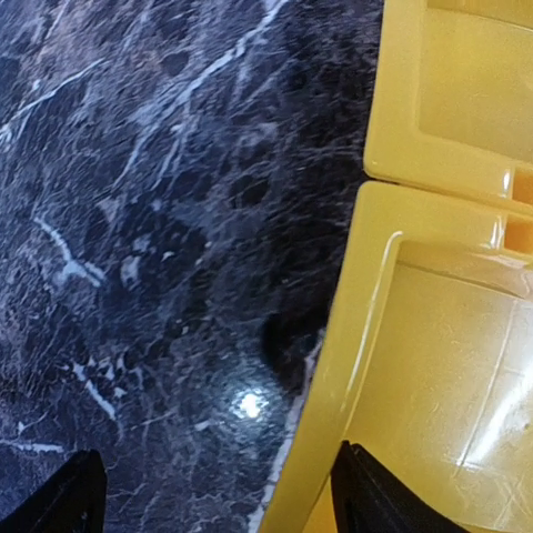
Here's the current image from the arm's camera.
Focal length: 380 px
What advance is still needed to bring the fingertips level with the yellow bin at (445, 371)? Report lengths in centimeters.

2.7 centimeters in the pointing direction.

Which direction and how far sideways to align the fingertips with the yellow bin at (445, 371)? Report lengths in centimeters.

It's 8.0 centimeters right.

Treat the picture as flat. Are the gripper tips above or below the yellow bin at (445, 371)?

In the picture, the gripper tips are below the yellow bin at (445, 371).

